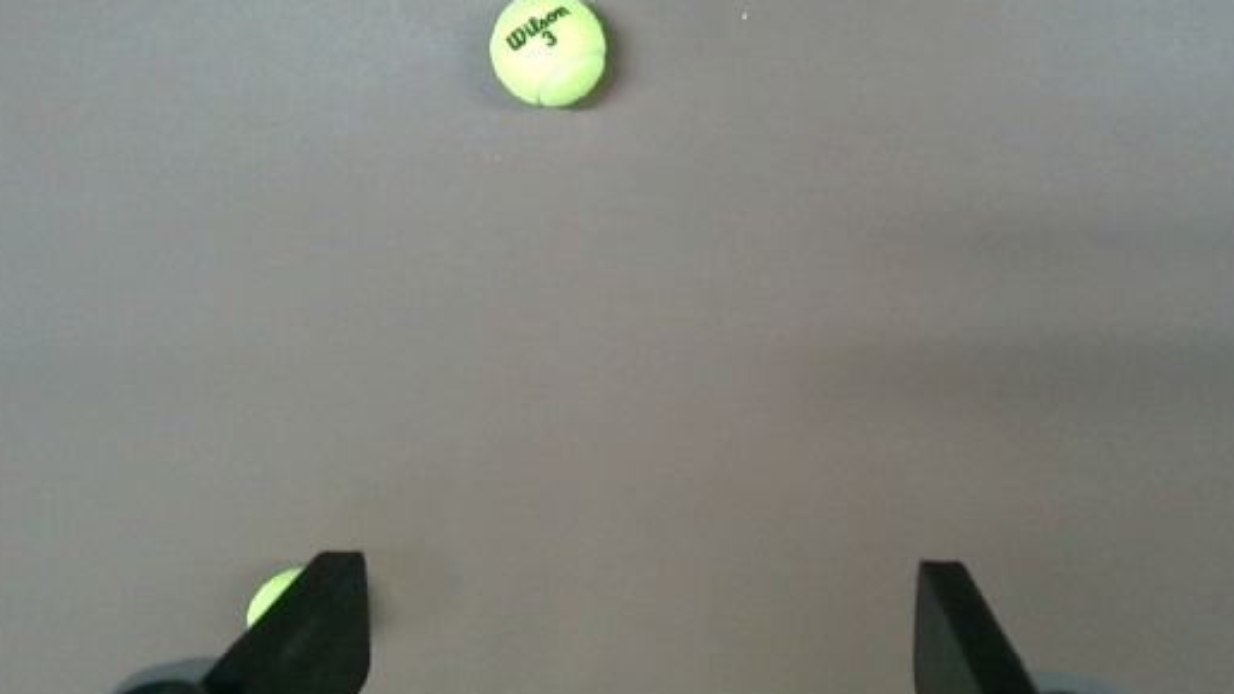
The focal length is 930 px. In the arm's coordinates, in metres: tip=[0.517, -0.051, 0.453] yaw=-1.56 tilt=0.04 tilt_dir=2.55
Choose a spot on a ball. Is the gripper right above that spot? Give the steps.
Ball: at (546, 39)
Going straight down, the gripper lands at: (702, 270)
Offset right in the picture ~ -0.087 m
Offset up in the picture ~ 0.145 m
Picture right, in the arm's axes = (cos(yaw), sin(yaw)) = (cos(-1.56), sin(-1.56)) = (0.011, -1.000)
Picture up, in the arm's axes = (-sin(yaw), cos(yaw)) = (1.000, 0.011)
Move = offset right * picture right + offset up * picture up = -0.087 * (0.011, -1.000) + 0.145 * (1.000, 0.011) = (0.144, 0.089) m
Target = tip + move = (0.517, -0.051) + (0.144, 0.089) = (0.661, 0.038) m
Distance to move = sqrt(0.144**2 + 0.089**2) = 0.169 m
Lined up (within 0.02 m)? 0.169 >= 0.02, so no
